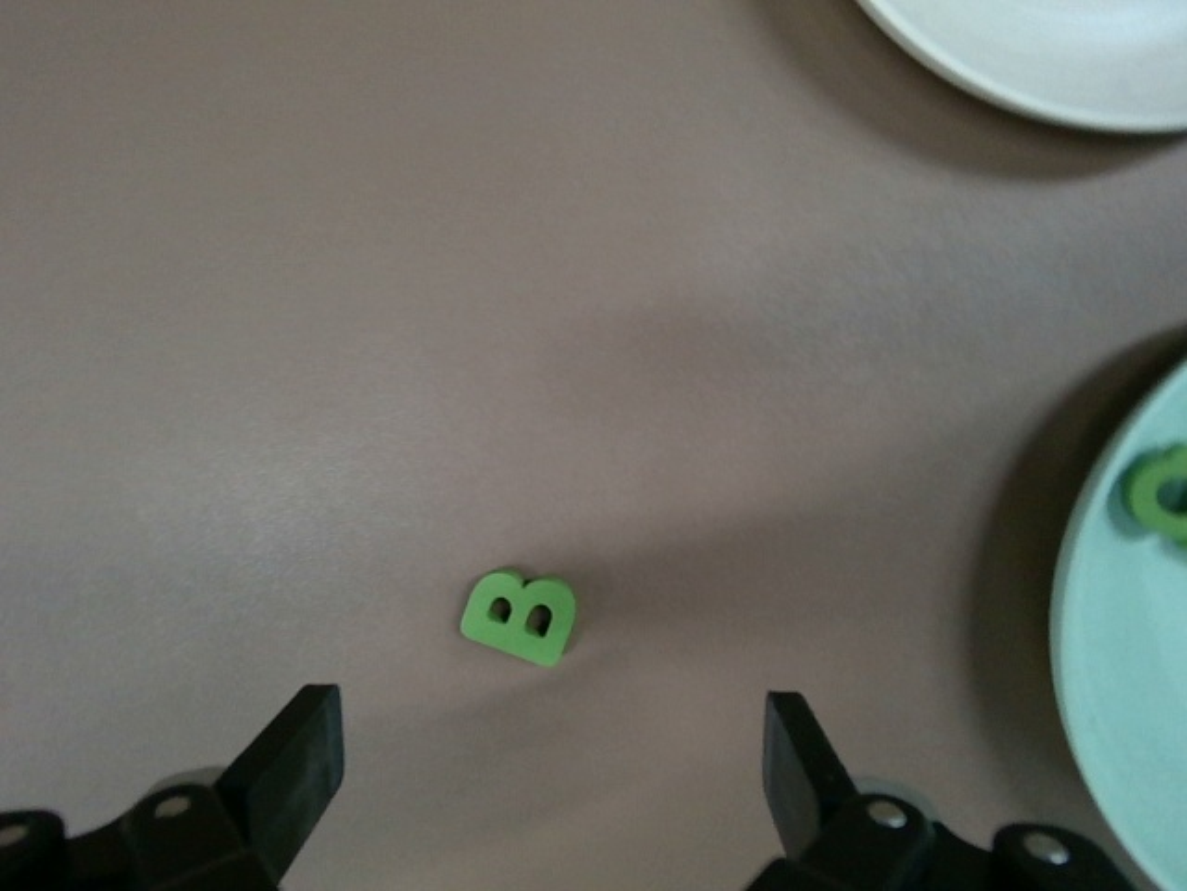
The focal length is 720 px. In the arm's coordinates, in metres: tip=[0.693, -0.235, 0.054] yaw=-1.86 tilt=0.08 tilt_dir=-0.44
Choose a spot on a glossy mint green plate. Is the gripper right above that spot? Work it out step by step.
Glossy mint green plate: pixel (1119, 607)
Going straight down, the gripper lands at: (563, 661)
Offset right in the picture ≈ 0.169 m
Offset up in the picture ≈ 0.012 m
Picture right, in the arm's axes = (cos(yaw), sin(yaw)) = (cos(-1.86), sin(-1.86)) = (-0.285, -0.958)
Picture up, in the arm's axes = (-sin(yaw), cos(yaw)) = (0.958, -0.285)
Move = offset right × picture right + offset up × picture up = 0.169 × (-0.285, -0.958) + 0.012 × (0.958, -0.285) = (-0.037, -0.165) m
New position = tip + move = (0.693, -0.235) + (-0.037, -0.165) = (0.656, -0.400) m
Length of the move = √((-0.037)² + (-0.165)²) = 0.169 m
Lined up (within 0.02 m)? 0.169 ≥ 0.02, so no
